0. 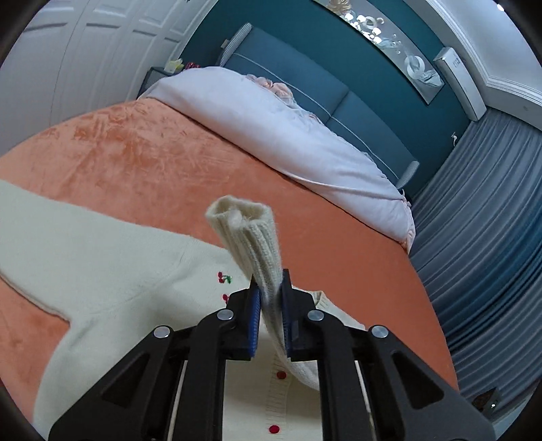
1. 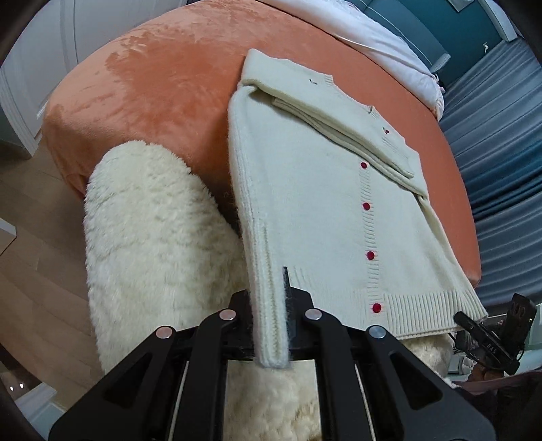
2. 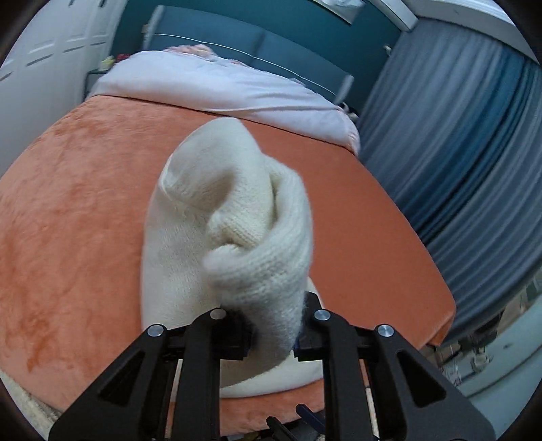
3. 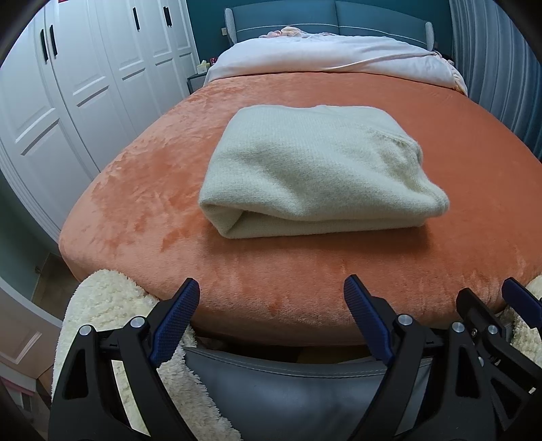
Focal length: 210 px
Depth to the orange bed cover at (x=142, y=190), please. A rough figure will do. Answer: Along the camera's viewing axis, the orange bed cover at (x=142, y=190) is 287 mm out.
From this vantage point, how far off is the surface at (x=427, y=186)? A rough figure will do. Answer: The distance between the camera and the surface at (x=427, y=186) comes out to 169 mm.
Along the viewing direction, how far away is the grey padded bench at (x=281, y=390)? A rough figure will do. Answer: The z-distance from the camera to the grey padded bench at (x=281, y=390) is 137 mm.
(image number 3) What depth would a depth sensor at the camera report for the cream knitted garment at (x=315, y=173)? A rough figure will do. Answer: The cream knitted garment at (x=315, y=173) is at a depth of 178 mm.
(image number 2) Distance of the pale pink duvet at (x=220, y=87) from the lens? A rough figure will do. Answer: From the look of it, the pale pink duvet at (x=220, y=87) is 826 mm from the camera.
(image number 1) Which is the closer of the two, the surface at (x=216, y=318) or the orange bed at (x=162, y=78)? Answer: Looking at the surface at (x=216, y=318) and the orange bed at (x=162, y=78), what sits nearer the lens is the surface at (x=216, y=318).
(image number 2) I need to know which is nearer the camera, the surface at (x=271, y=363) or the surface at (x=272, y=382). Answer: Of the surface at (x=271, y=363) and the surface at (x=272, y=382), the one in front from the camera's view is the surface at (x=271, y=363).
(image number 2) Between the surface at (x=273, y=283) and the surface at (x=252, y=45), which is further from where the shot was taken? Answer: Between the surface at (x=273, y=283) and the surface at (x=252, y=45), the one that lies farther from the camera is the surface at (x=252, y=45).
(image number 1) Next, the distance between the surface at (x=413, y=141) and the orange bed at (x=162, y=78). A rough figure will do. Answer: Straight-line distance, the surface at (x=413, y=141) to the orange bed at (x=162, y=78): 783 mm.
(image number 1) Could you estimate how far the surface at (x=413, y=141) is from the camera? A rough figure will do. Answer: The surface at (x=413, y=141) is at a depth of 600 mm.
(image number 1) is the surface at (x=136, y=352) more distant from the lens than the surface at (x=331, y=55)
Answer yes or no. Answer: No
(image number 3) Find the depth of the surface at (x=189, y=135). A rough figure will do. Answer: Looking through the camera, the surface at (x=189, y=135) is about 405 mm away.
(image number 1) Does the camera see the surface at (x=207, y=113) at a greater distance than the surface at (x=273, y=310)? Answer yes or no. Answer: Yes
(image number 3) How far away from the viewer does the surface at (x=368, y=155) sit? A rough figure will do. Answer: The camera sees the surface at (x=368, y=155) at a depth of 186 mm.
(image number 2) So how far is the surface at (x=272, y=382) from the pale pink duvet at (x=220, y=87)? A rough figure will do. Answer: The surface at (x=272, y=382) and the pale pink duvet at (x=220, y=87) sit about 1073 mm from each other.
